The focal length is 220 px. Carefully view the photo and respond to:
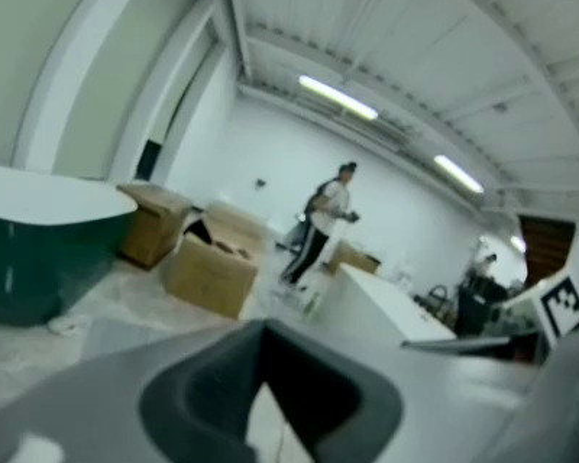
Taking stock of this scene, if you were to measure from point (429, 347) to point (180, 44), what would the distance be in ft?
8.217

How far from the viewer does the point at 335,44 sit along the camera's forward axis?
2.079m

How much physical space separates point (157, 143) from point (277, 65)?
2.206 m

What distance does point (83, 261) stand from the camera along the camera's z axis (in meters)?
0.731

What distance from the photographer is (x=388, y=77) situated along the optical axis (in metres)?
2.291

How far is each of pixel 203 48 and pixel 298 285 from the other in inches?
129.22

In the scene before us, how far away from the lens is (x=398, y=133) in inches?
138.57

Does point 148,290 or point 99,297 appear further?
point 148,290

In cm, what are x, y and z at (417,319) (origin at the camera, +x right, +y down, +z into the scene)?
(96.7, 66.1, 150.3)

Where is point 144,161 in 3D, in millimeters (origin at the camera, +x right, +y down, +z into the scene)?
(-1857, -893, 2337)

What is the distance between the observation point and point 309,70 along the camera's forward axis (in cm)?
273.4

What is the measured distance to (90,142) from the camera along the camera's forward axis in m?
1.187

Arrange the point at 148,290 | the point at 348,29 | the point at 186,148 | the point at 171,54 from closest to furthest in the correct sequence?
the point at 148,290
the point at 171,54
the point at 348,29
the point at 186,148

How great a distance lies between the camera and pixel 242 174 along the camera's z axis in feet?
12.875

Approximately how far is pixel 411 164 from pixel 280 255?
304.0 centimetres

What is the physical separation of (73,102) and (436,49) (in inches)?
118.82

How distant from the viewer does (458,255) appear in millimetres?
4859

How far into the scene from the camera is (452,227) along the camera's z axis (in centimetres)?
469.7

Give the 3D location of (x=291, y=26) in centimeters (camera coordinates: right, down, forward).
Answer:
(9.7, -243.3, 198.5)

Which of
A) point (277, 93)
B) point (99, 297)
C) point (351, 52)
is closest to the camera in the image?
point (99, 297)

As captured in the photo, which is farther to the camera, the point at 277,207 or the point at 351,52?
the point at 277,207

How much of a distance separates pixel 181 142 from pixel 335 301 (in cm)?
250.3

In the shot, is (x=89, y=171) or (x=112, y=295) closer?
(x=112, y=295)
